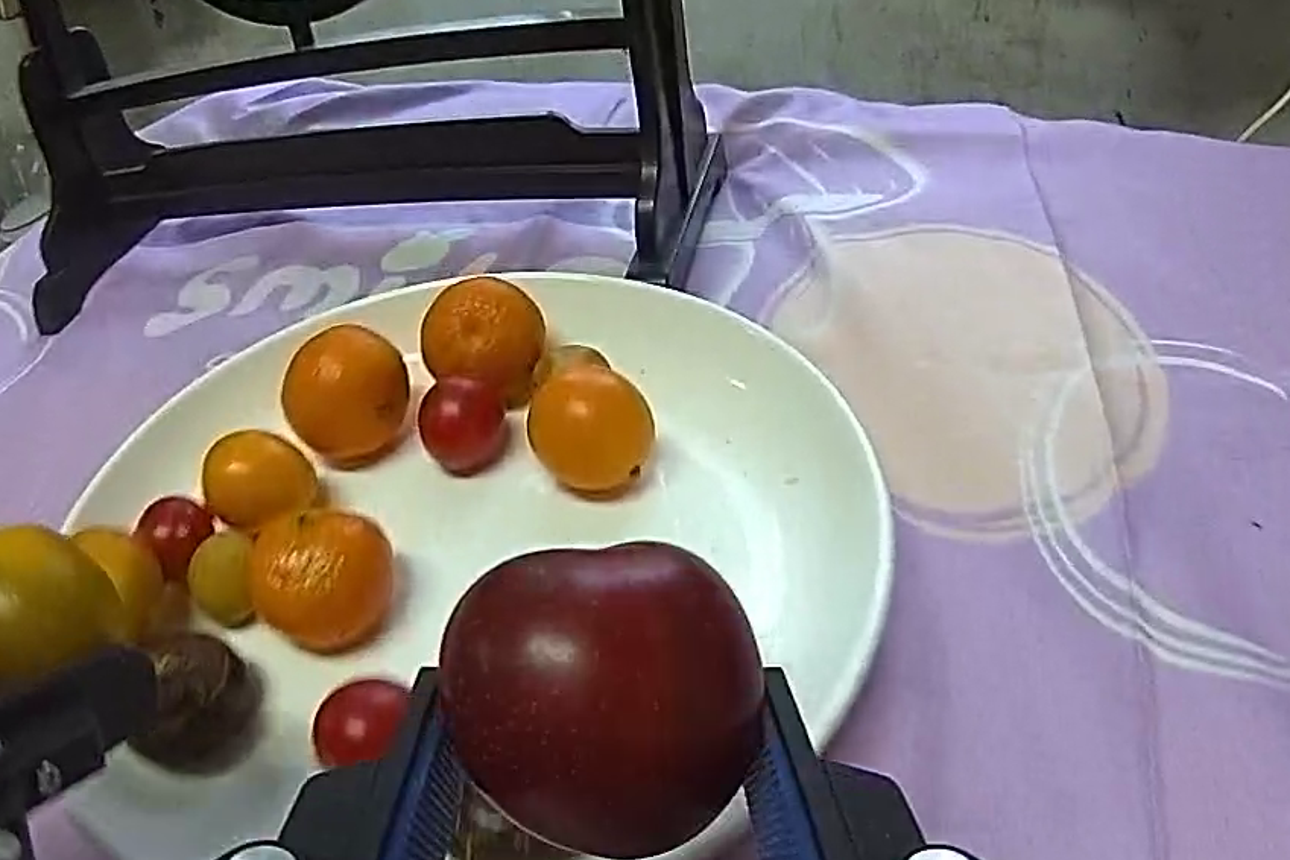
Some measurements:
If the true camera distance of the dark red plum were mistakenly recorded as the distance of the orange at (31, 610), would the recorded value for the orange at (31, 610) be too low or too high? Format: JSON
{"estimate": "too low"}
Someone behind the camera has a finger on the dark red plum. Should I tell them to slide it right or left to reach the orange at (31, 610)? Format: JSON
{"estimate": "left"}
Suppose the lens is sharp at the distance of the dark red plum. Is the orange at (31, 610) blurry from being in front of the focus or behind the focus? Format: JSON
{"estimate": "behind the focus"}
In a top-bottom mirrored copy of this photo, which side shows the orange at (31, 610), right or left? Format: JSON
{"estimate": "left"}
